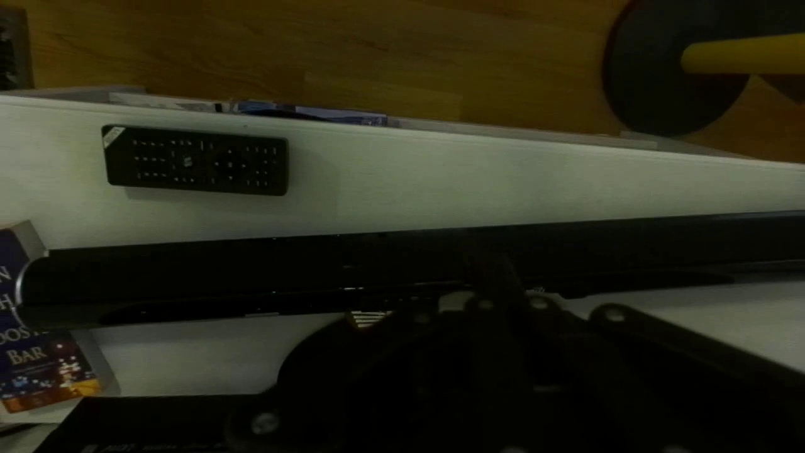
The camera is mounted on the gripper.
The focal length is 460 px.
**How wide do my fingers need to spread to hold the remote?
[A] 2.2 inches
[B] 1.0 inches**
A

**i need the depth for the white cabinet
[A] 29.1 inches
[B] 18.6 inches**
B

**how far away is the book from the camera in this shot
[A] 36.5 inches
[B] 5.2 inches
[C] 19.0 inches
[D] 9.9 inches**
C

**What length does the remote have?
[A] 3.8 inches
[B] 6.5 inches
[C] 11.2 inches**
B

